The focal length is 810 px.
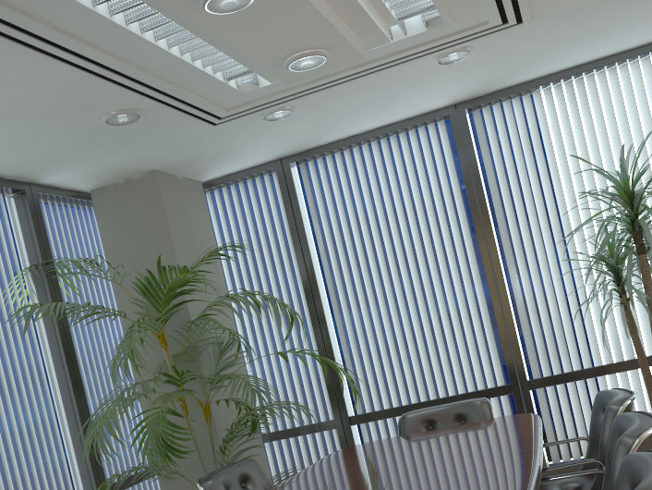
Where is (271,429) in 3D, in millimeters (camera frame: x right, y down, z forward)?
(-481, 1628, 7093)

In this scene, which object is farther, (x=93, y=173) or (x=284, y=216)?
(x=284, y=216)

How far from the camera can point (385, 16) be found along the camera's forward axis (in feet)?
14.7

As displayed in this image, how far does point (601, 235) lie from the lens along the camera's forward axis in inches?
227

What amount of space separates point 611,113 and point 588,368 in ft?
6.40

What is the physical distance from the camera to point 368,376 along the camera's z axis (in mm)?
6853

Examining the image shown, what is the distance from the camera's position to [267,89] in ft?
17.0

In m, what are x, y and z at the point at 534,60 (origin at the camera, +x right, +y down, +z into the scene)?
(1.47, -1.29, 5.94)

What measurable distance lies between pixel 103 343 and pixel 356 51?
3440 mm

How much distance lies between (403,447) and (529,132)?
3.09 m

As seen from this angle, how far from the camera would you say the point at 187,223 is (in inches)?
264

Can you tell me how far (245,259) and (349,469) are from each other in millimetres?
3305

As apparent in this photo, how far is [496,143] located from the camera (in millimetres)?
6597

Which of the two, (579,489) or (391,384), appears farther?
(391,384)

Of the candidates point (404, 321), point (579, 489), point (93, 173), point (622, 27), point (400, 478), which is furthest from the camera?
point (404, 321)

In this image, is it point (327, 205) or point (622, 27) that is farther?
point (327, 205)

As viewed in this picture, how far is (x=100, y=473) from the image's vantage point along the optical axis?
576cm

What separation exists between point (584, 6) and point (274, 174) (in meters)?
3.02

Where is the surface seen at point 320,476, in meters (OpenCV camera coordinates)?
(-0.03, 1.23, 4.23)

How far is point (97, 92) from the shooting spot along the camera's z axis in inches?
180

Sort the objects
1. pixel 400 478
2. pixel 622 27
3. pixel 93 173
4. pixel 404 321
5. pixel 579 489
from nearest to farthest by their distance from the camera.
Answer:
pixel 400 478
pixel 579 489
pixel 622 27
pixel 93 173
pixel 404 321

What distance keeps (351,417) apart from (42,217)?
291cm

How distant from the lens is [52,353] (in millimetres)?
5817
